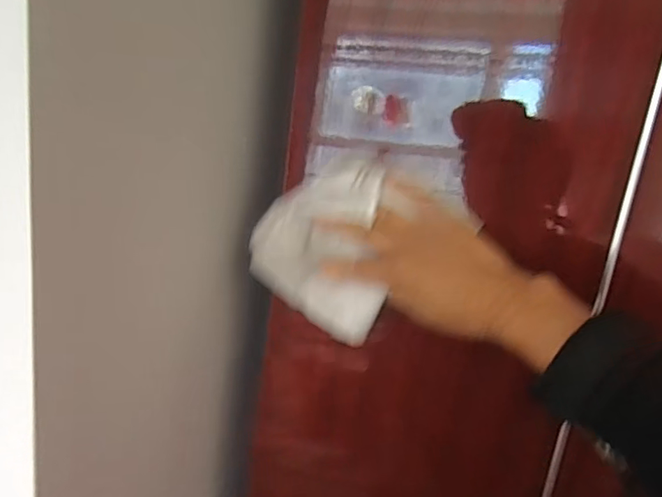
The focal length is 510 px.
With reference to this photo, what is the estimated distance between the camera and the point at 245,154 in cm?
46.0

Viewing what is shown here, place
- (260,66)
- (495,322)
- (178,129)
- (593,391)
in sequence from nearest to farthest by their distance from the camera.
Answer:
1. (593,391)
2. (495,322)
3. (178,129)
4. (260,66)

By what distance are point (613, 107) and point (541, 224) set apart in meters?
0.099

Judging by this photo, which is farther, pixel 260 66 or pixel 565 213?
pixel 260 66

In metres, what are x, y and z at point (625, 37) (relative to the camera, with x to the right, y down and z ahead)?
(0.209, -0.150, 0.364)

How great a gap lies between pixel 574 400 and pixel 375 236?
17.9 centimetres

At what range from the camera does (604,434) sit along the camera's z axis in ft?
0.954

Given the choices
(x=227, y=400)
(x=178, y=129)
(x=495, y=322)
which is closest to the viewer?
(x=495, y=322)

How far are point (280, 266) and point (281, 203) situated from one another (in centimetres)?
5.4

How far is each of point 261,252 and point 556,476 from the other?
0.318 metres

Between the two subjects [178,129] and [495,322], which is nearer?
[495,322]

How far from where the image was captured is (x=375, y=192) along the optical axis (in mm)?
402

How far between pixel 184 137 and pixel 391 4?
0.652 feet

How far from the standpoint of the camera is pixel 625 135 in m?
0.378

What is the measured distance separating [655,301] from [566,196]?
4.10 inches

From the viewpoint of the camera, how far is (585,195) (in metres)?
0.396

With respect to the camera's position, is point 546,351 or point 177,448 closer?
point 546,351

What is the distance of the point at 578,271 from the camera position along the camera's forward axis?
403mm

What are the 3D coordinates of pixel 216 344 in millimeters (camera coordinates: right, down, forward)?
(-107, 89, 478)

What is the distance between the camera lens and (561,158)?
0.400m

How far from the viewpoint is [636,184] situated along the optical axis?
38.0 centimetres

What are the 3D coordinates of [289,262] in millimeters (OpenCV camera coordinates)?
(-35, 12, 435)

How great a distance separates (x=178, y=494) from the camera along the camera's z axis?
1.563ft
